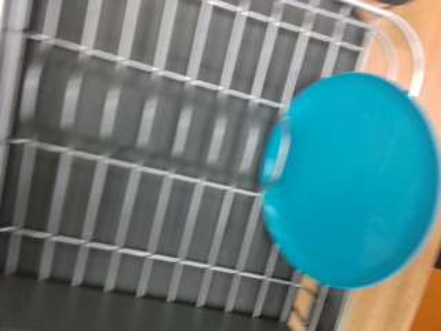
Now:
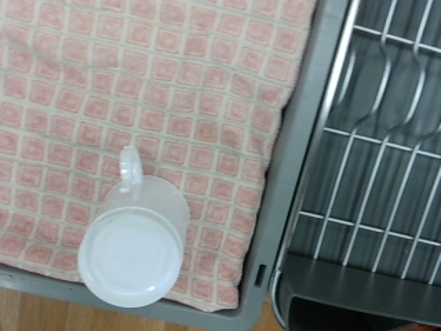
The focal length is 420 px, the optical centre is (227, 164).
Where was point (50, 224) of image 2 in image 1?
out of view
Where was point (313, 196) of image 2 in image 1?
[40, 215]
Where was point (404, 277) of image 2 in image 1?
[142, 296]
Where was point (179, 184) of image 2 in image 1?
out of view
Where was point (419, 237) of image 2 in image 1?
[156, 254]
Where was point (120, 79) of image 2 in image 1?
out of view
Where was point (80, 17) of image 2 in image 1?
out of view
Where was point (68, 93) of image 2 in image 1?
out of view
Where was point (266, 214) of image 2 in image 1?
out of view
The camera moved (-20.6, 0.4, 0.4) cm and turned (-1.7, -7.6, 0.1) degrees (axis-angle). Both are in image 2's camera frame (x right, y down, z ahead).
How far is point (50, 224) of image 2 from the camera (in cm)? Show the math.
Same point in image 1: out of view, so can't triangulate
Estimated depth ≈ 35.0 cm
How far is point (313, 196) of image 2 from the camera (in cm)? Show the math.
Same point in image 1: (40, 215)
Lens distortion: small
With the camera's turn undone = (40, 215) rotated by (1.7, 7.6, -0.1) degrees = (104, 201)
Shift in x = 104 − 313 = -209 px
Pixels from centre = 104 − 227 = -123 px
Depth = (focal length × move right − pixels from centre × move ahead) ÷ shift = (420 × (-20.6) − (-123) × 0.4) ÷ (-209) = (-8652 − (-49.2)) ÷ (-209) = -8602.8 ÷ (-209) = 41.2 cm
